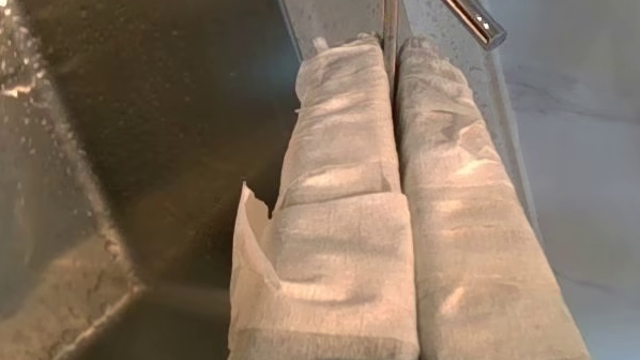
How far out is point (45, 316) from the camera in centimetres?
48.0

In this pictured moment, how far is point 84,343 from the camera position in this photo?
1.645 feet

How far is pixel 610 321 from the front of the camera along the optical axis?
0.45 m

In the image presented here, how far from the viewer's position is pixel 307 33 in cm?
34.5

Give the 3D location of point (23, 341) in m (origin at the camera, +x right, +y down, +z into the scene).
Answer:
(-0.196, 0.105, 0.468)

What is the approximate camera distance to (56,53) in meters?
0.45

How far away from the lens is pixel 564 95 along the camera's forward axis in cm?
38.9

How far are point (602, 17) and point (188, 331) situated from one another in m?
0.33

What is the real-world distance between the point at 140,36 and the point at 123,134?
8.1 cm

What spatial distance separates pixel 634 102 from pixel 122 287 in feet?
1.23

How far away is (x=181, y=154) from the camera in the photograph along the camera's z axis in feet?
1.43

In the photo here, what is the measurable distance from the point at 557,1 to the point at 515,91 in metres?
0.06

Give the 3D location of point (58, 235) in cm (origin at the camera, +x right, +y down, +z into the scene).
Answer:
(-18.1, 3.7, 48.5)

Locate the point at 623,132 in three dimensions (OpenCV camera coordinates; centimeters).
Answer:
(16.8, -2.7, 38.0)

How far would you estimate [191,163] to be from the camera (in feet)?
1.43

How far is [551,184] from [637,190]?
49 millimetres

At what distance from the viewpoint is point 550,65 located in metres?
0.38
